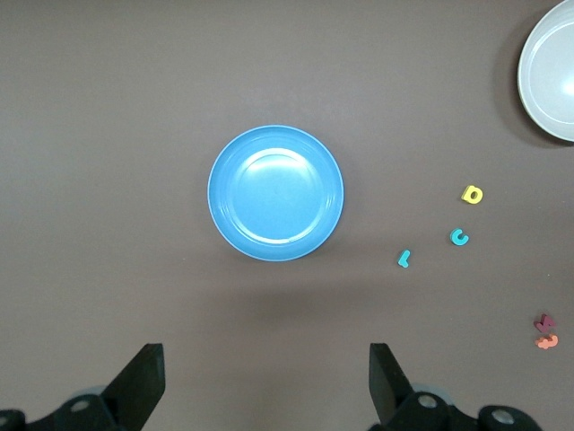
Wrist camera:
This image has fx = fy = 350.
Question: What's the distance to the spot at (242, 82) from the camera position, in metres?
Answer: 0.51 m

Question: The spot at (351, 207) is how far from the camera, in metres?
Answer: 0.53 m

Question: how far is the spot at (419, 116) from the spot at (340, 59) in real life
In metres, please.
Answer: 0.14 m

